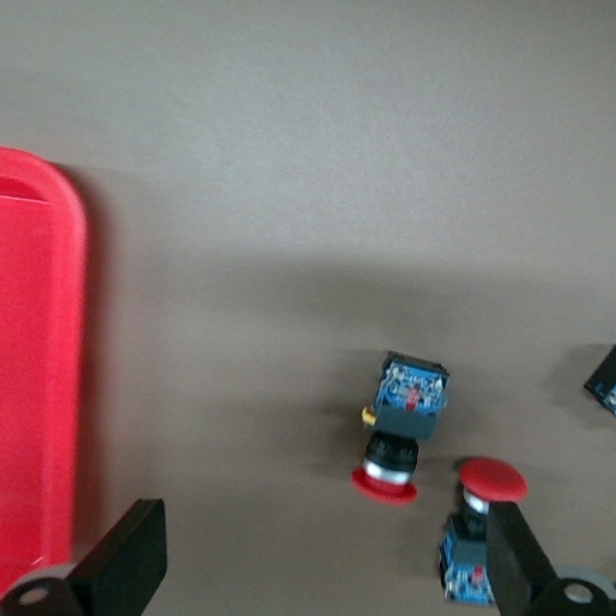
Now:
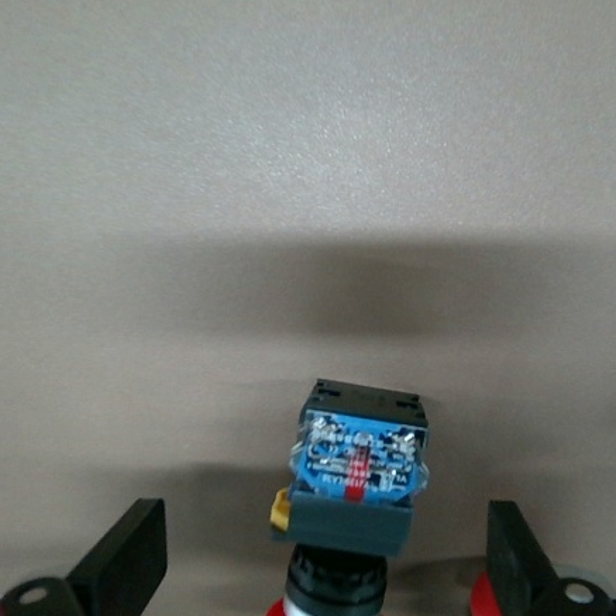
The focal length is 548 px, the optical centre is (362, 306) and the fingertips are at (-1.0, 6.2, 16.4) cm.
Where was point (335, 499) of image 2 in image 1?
[400, 409]
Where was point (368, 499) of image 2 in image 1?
[416, 410]
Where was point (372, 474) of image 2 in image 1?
[420, 397]
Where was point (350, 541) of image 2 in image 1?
[405, 430]
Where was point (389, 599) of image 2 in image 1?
[416, 471]
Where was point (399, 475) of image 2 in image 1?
[433, 399]
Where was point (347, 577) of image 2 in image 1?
[401, 449]
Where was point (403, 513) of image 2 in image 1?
[432, 419]
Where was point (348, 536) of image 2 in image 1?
[405, 427]
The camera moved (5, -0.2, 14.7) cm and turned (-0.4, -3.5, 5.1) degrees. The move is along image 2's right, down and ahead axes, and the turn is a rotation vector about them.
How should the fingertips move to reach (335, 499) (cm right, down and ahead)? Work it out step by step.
Match in image 1: (400, 409)
Lens distortion: small
Corrected for the turn = (400, 409) rotated by (0.4, 3.5, -5.1) degrees = (443, 400)
Parallax in x = 443 - 335 = 108 px
Pixels from centre = 443 - 362 = 81 px
Depth = (focal length · move right - pixels from centre · move ahead) / parallax = (548 · 5 - 81 · 14.7) / 108 = (2740 - 1190.7) / 108 = 1549.3 / 108 = 14.3 cm
Right of the camera = (x - centre x) · depth / focal length = (335 - 362) · 14.3 / 548 = -0.7 cm
Down from the camera = (y - centre y) · depth / focal length = (499 - 306) · 14.3 / 548 = 5.0 cm
Offset = (right, down, depth) - fingertips = (-0.7, 5.0, 14.3) - (-1.0, 6.2, 16.4) = (0.3, -1.2, -2.1) cm
If I closed now, would that point be between the fingertips? maybe
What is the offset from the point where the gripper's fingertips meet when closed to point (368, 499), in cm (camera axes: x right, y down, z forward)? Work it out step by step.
Match in image 1: (416, 410)
Lens distortion: small
Corrected for the turn = (416, 410) rotated by (0.4, 3.5, -5.1) degrees = (459, 400)
Parallax in y = 400 - 499 = -99 px
Pixels from centre = 400 - 306 = 94 px
Depth = (focal length · move down - pixels from centre · move ahead) / parallax = (548 · (-0.2) - 94 · 14.7) / (-99) = (-109.6 - 1381.8) / (-99) = -1491.4 / (-99) = 15.1 cm
Right of the camera = (x - centre x) · depth / focal length = (368 - 362) · 15.1 / 548 = 0.2 cm
Down from the camera = (y - centre y) · depth / focal length = (499 - 306) · 15.1 / 548 = 5.3 cm
Offset = (right, down, depth) - fingertips = (0.2, 5.3, 15.1) - (-1.0, 6.2, 16.4) = (1.2, -0.9, -1.3) cm
If I closed now, would that point be between the fingertips? yes
